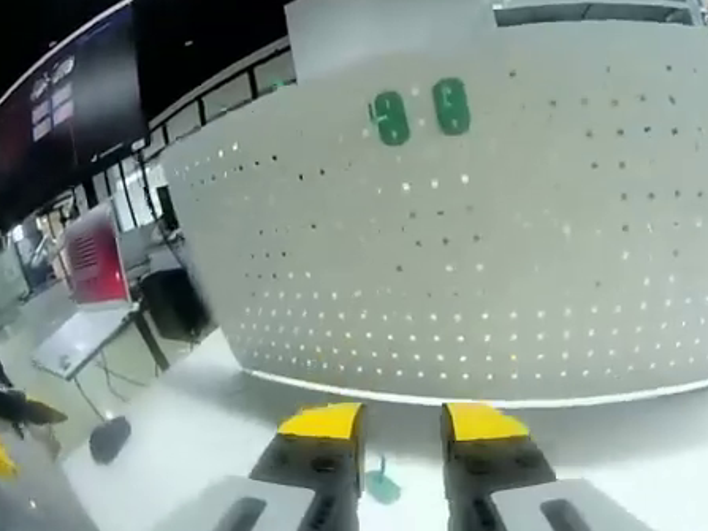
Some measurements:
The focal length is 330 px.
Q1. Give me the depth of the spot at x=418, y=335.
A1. approximately 13.0 inches

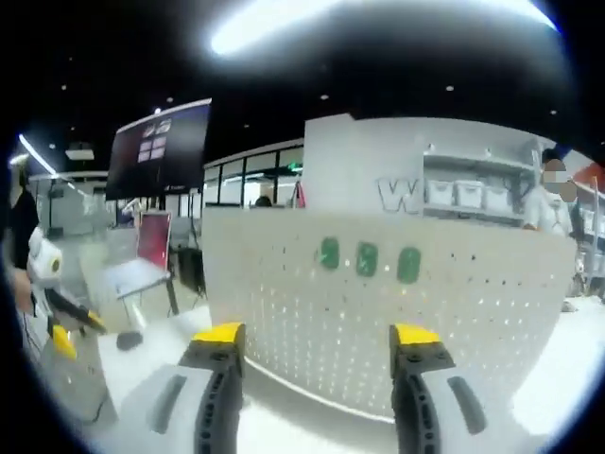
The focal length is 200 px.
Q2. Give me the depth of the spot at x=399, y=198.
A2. approximately 98.3 inches

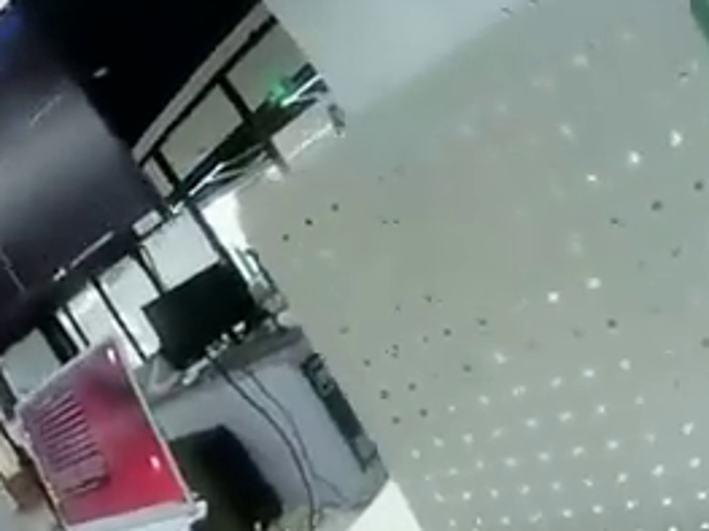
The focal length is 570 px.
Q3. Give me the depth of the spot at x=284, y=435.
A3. approximately 100.4 inches

